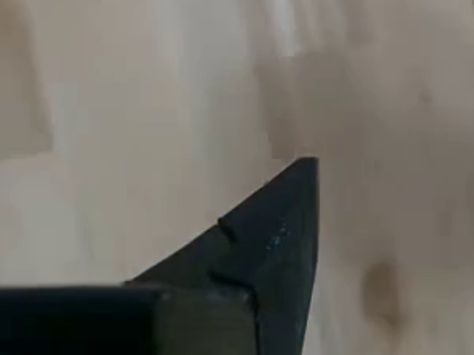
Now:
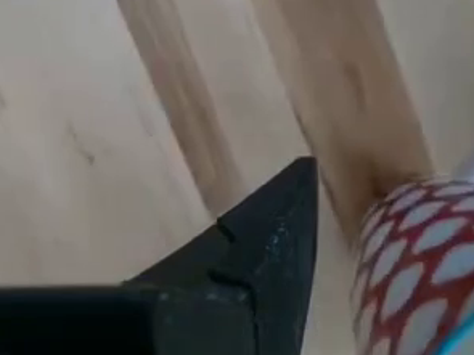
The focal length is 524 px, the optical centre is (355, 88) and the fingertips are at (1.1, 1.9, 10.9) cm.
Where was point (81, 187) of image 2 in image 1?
[413, 125]
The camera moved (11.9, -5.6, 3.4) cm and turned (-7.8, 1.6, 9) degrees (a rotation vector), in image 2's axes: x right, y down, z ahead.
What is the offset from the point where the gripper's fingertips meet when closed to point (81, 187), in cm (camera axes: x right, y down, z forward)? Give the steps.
Same point in image 1: (413, 125)
Lens distortion: small
Without the rotation = (413, 125) rotated by (7.8, -1.6, -9) degrees = (398, 45)
Parallax in x = 398 - 81 = 317 px
Pixels from centre = 398 - 355 = 43 px
Depth = (focal length * move right - pixels from centre * move ahead) / parallax = (524 * 11.9 - 43 * 3.4) / 317 = (6235.6 - 146.2) / 317 = 6089.4 / 317 = 19.2 cm
Right of the camera = (x - centre x) * depth / focal length = (81 - 355) * 19.2 / 524 = -10.0 cm
Down from the camera = (y - centre y) * depth / focal length = (187 - 88) * 19.2 / 524 = 3.6 cm
Offset = (right, down, depth) - fingertips = (-10.0, 3.6, 19.2) - (1.1, 1.9, 10.9) = (-11.1, 1.7, 8.3) cm
Between the fingers? no
